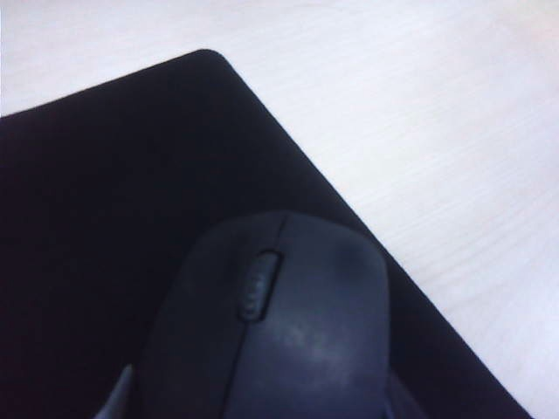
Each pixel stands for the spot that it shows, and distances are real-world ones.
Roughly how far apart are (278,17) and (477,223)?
0.128 metres

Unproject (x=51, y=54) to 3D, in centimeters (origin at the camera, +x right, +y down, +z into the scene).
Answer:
(-8.5, -5.6, 14.3)

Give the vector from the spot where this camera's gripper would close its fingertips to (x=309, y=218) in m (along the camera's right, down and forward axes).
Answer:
(0.015, -0.036, 0.005)

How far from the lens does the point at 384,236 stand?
0.499 ft

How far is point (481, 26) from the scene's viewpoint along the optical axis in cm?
22.6

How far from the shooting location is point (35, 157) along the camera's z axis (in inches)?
4.96

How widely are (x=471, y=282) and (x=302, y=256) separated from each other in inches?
3.76

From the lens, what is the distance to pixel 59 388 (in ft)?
0.342

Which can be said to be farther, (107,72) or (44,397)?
(107,72)

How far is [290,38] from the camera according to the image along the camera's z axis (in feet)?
0.590

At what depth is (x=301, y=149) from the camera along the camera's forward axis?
0.157m

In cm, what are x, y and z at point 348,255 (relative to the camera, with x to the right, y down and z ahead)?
(1.4, 1.0, 9.1)

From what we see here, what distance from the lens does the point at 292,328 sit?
80 millimetres

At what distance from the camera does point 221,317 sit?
0.282ft

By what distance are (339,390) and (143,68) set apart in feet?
0.432

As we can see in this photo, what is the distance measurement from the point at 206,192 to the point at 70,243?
0.044m

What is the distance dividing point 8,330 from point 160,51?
0.110 meters

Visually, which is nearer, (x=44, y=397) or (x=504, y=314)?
(x=44, y=397)

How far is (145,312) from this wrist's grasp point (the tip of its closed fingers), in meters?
0.040

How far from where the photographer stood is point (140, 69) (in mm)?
151

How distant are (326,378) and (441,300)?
88mm

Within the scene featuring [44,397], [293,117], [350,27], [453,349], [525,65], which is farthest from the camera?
[525,65]

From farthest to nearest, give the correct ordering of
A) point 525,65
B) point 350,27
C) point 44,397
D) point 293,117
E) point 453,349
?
point 525,65
point 350,27
point 293,117
point 453,349
point 44,397

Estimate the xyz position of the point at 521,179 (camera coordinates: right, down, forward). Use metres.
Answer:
(0.109, -0.015, 0.186)

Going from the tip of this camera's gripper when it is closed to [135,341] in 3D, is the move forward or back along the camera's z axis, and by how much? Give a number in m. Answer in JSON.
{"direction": "forward", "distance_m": 0.018}

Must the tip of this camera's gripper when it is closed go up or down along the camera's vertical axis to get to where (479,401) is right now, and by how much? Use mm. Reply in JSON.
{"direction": "down", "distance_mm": 27}
